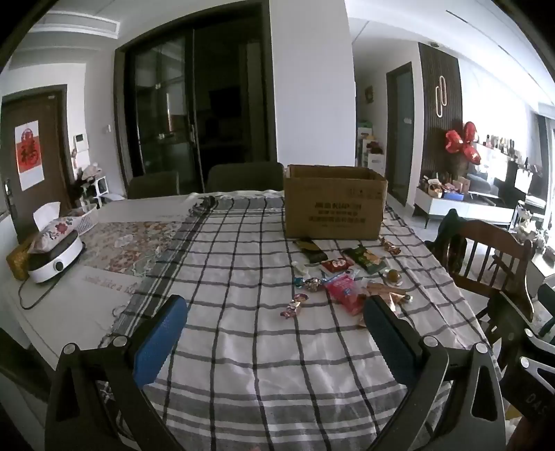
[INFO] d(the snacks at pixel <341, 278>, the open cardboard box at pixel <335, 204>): 0.178m.
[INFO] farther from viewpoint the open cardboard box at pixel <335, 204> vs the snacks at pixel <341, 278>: The open cardboard box.
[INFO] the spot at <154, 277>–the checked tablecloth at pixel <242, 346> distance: 0.258m.
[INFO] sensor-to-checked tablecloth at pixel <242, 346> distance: 0.259m.
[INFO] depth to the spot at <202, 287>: 0.369m.
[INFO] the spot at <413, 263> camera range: 0.389m.
